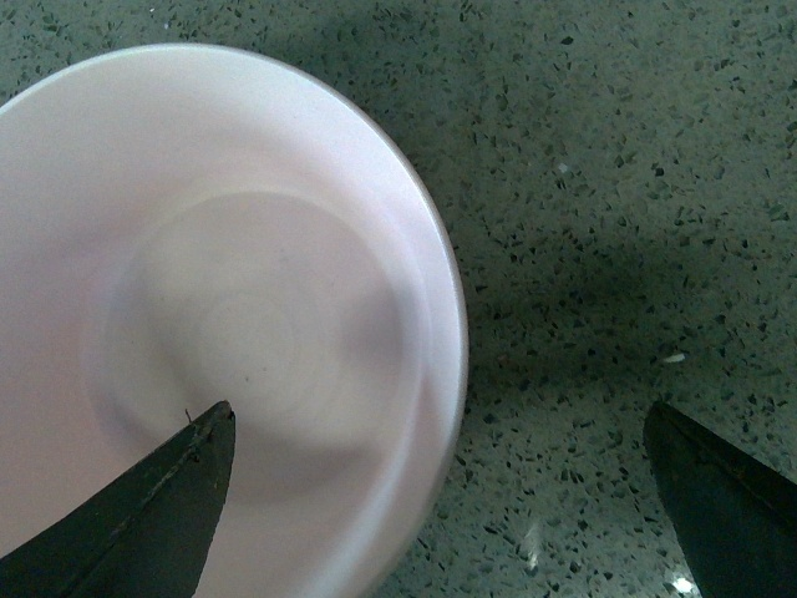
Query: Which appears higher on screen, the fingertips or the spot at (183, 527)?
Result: In the camera image, the fingertips appear higher than the spot at (183, 527).
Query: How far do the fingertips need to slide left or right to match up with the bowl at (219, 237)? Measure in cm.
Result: Looks like 5.5 cm left.
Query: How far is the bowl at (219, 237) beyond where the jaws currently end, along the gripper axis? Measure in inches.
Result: About 1.7 in.
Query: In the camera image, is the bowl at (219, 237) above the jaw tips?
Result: Yes.
